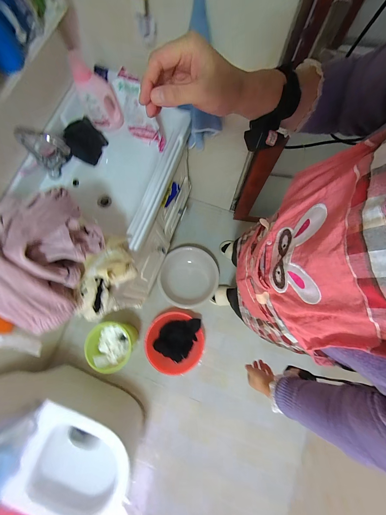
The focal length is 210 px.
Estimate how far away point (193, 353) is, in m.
1.222
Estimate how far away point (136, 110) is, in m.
0.708
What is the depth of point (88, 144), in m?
0.839
